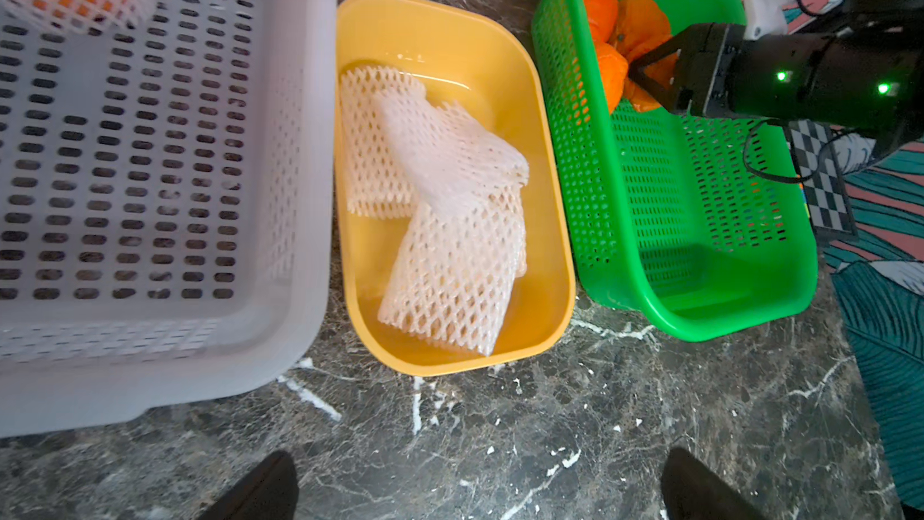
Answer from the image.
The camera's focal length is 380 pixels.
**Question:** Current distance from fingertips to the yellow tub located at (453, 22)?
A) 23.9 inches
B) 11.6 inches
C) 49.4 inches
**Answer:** B

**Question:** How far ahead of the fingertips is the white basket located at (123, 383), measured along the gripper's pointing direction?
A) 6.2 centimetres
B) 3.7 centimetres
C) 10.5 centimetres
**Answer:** B

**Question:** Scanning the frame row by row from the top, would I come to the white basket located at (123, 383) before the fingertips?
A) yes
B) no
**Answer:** A

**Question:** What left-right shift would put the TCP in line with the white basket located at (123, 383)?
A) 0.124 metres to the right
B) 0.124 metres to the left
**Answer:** B

